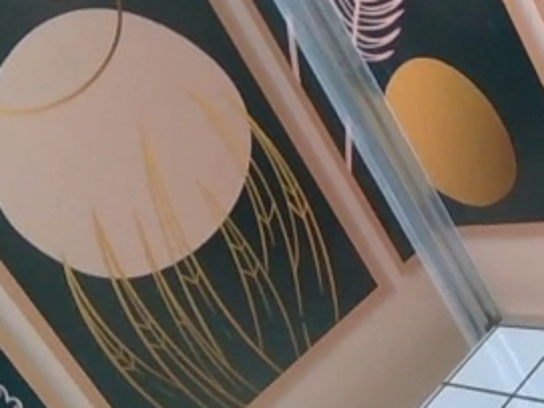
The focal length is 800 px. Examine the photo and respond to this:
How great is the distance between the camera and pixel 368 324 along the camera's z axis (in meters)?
0.890

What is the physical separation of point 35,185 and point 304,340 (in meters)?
0.316

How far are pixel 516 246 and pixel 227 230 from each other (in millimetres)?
314

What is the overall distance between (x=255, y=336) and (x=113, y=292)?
156mm

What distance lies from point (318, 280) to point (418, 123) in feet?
0.666

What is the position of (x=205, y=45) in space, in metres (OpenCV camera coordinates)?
(-0.065, -0.161, 0.819)

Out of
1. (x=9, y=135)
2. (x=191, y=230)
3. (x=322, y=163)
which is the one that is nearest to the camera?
(x=9, y=135)

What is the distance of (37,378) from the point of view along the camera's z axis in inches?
28.52

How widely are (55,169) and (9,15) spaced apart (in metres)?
0.141

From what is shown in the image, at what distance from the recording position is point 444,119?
32.33 inches

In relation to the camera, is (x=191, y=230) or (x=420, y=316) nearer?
(x=191, y=230)

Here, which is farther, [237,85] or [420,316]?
[420,316]

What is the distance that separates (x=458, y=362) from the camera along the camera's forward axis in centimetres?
87.8

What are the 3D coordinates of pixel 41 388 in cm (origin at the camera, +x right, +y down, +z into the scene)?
(-20.1, 16.3, 72.5)

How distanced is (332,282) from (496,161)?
22.3 centimetres

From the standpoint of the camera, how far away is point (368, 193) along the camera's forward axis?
0.901 metres

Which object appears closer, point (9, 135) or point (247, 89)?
point (9, 135)

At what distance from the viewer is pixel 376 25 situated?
817 mm

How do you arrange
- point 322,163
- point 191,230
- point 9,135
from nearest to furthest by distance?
point 9,135, point 191,230, point 322,163

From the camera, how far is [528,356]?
802 millimetres

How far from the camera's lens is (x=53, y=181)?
742 mm

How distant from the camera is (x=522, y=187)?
2.582ft

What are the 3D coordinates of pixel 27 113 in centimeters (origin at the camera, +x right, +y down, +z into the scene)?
(-21.5, -8.0, 73.4)
